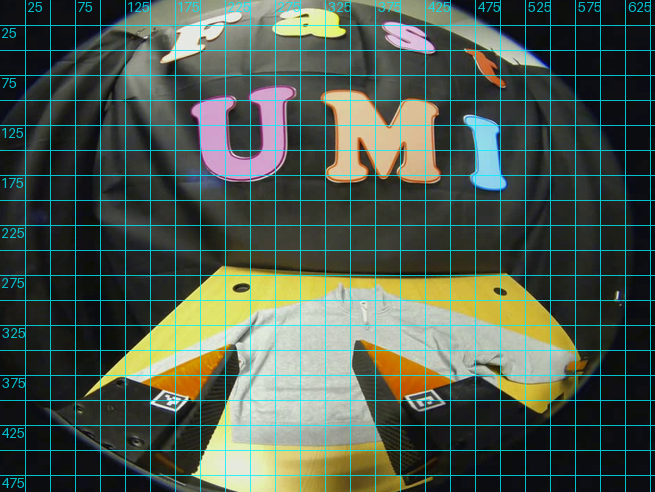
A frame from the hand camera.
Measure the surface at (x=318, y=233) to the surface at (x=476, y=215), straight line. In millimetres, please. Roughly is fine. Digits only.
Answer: 502
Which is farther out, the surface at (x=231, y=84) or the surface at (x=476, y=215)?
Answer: surface at (x=476, y=215)
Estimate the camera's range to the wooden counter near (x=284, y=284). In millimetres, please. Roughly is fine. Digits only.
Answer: 635
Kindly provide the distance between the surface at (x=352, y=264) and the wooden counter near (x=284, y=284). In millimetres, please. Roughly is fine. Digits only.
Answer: 212
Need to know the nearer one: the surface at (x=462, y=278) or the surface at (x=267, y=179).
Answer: surface at (x=267, y=179)
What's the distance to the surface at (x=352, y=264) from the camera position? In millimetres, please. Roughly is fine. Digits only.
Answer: 683
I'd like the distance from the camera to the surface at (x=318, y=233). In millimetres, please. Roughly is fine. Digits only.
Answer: 644
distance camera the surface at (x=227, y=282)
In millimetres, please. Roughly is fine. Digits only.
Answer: 620
